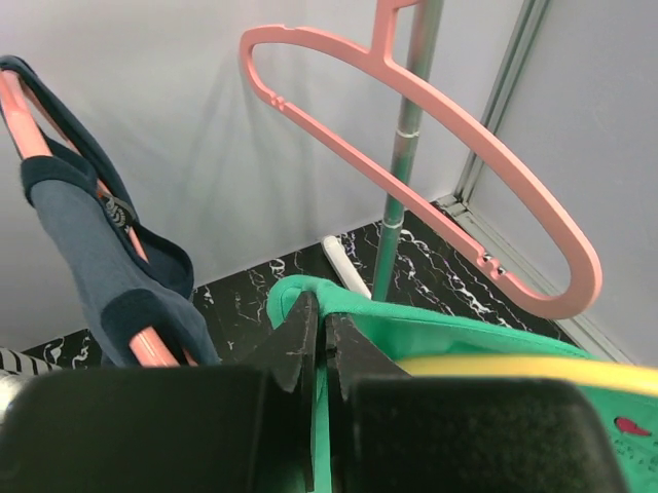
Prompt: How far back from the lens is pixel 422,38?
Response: Approximately 11.7in.

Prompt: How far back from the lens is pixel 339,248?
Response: Approximately 29.4in.

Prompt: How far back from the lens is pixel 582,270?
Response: Approximately 9.3in.

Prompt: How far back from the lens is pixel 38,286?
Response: Approximately 21.8in.

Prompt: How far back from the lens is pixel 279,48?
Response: Approximately 18.9in.

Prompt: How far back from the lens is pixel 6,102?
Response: Approximately 8.3in.

